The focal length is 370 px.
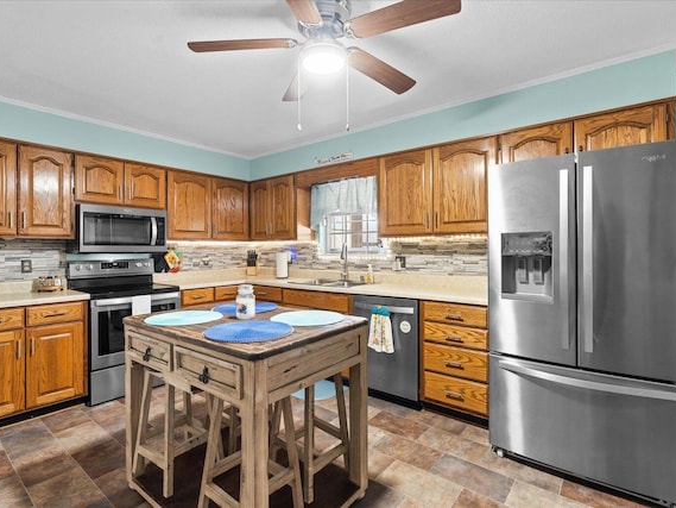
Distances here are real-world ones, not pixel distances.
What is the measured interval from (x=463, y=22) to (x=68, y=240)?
3.64 meters

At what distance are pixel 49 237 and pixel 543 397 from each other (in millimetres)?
3866

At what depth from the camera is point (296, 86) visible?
217 cm

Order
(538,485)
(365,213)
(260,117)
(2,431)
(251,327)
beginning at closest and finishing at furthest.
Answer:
(251,327), (538,485), (2,431), (260,117), (365,213)

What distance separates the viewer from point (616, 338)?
1.92 metres

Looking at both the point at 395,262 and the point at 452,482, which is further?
the point at 395,262

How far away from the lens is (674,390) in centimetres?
181

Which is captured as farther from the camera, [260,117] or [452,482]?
[260,117]

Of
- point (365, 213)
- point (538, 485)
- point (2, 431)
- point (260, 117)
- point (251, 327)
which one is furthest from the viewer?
point (365, 213)

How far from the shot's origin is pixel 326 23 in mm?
1711

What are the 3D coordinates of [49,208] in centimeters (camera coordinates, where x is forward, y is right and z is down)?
(307, -246, -38)

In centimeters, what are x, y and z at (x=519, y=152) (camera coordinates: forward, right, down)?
(277, 134, -75)

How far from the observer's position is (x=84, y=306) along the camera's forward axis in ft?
9.65

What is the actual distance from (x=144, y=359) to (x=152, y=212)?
92.5 inches

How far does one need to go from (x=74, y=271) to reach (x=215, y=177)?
1782mm

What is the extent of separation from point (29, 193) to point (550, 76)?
162 inches

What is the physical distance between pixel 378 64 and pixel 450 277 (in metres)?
2.01

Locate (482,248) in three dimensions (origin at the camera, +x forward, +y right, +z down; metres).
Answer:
(3.21, 1.24, -0.05)

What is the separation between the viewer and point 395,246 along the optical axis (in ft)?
12.3

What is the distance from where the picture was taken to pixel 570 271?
202 cm

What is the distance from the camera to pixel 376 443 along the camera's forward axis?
95.1 inches

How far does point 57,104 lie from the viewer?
3.00 metres
